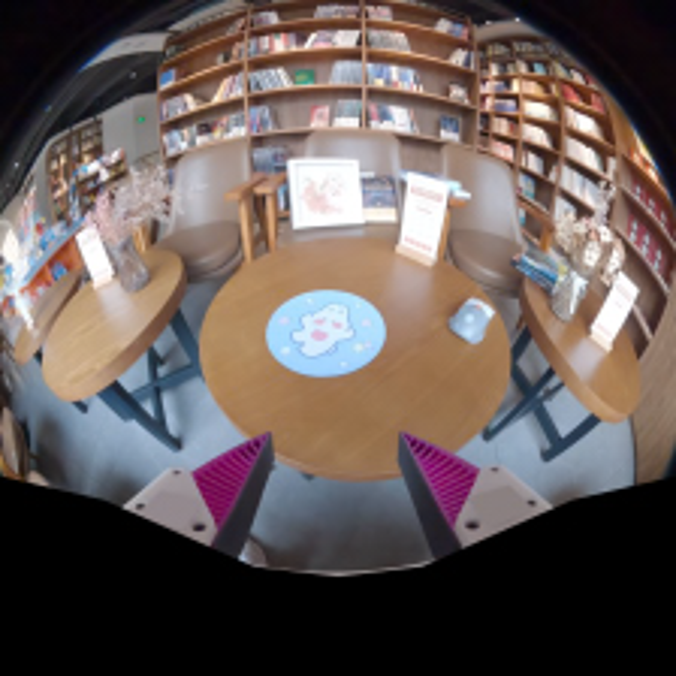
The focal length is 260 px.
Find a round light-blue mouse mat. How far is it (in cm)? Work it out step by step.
Position in the image: (324, 330)
Edges: (267, 333), (384, 333)
Size in the image = 384 - 267 = 117 px
Real size ≈ 20.1 cm
Distance from the camera = focal length * real size / size in the image = 260 * 20.1 / 117 = 44.7 cm
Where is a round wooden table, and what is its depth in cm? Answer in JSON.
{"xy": [378, 408], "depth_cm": 34.9}
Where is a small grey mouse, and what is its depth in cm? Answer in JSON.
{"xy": [472, 318], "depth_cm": 42.5}
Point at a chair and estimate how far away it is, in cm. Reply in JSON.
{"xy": [363, 152], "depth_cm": 95.6}
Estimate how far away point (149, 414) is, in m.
0.62
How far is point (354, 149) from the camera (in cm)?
95.1
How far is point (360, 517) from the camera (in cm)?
67.0
